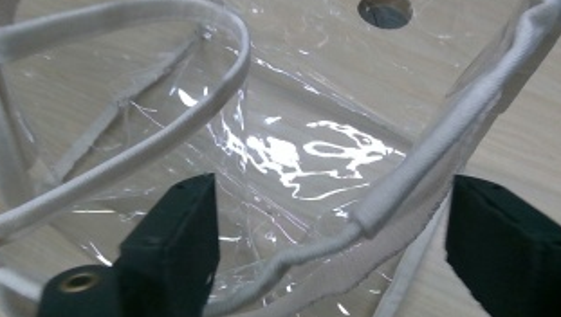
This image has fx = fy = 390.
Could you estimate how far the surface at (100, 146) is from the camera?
30.4 centimeters
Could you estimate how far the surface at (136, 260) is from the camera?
7.0 centimeters
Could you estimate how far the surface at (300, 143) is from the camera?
29.4 centimeters
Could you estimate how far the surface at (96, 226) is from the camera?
27.4 centimeters
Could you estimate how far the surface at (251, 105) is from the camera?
31.3 centimeters
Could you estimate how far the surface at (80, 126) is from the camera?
31.4 centimeters
